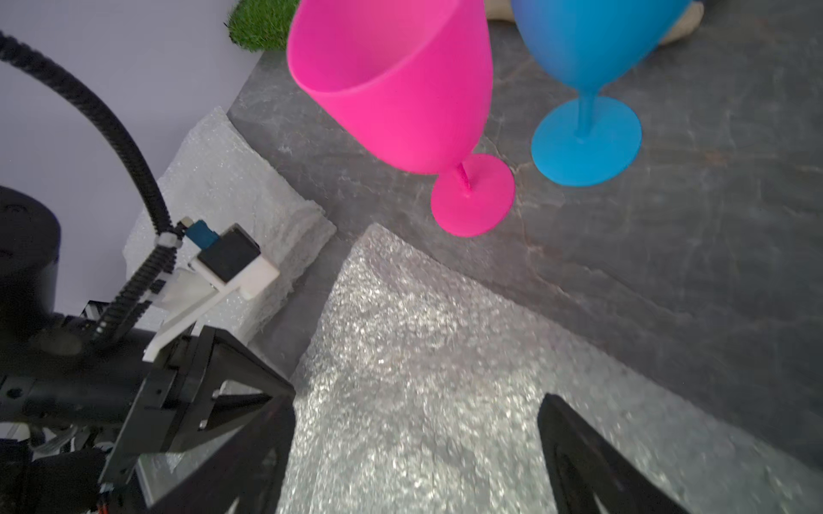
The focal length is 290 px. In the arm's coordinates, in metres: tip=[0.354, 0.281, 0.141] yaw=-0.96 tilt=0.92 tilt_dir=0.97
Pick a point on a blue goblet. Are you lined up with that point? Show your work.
Blue goblet: at (588, 138)
Going straight down, the gripper lands at: (491, 392)
Offset right in the image: about 0.091 m
Offset up in the image: about 0.170 m
Image right, in the arm's axes = (cos(yaw), sin(yaw)) = (cos(-0.96), sin(-0.96)) = (0.574, -0.819)
Image up, in the arm's axes = (-sin(yaw), cos(yaw)) = (0.819, 0.574)
Move = offset right * image right + offset up * image up = 0.091 * (0.574, -0.819) + 0.170 * (0.819, 0.574) = (0.191, 0.023) m
Goal = tip + move = (0.354, 0.281) + (0.191, 0.023) = (0.545, 0.304) m
Distance to move = sqrt(0.191^2 + 0.023^2) = 0.192 m
Lined up (within 0.02 m)? 0.192 >= 0.02, so no
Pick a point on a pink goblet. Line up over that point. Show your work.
Pink goblet: at (400, 89)
Going straight down, the gripper lands at: (491, 392)
Offset right in the image: about 0.006 m, after correcting for the viewing angle (in raw pixels, the point is left of the landing spot)
Offset up in the image: about 0.103 m
Image right, in the arm's axes = (cos(yaw), sin(yaw)) = (cos(-0.96), sin(-0.96)) = (0.574, -0.819)
Image up, in the arm's axes = (-sin(yaw), cos(yaw)) = (0.819, 0.574)
Move = offset right * image right + offset up * image up = 0.006 * (0.574, -0.819) + 0.103 * (0.819, 0.574) = (0.088, 0.054) m
Goal = tip + move = (0.354, 0.281) + (0.088, 0.054) = (0.442, 0.335) m
Distance to move = sqrt(0.088^2 + 0.054^2) = 0.103 m
Lined up to begin with (within 0.02 m)? 0.103 >= 0.02, so no
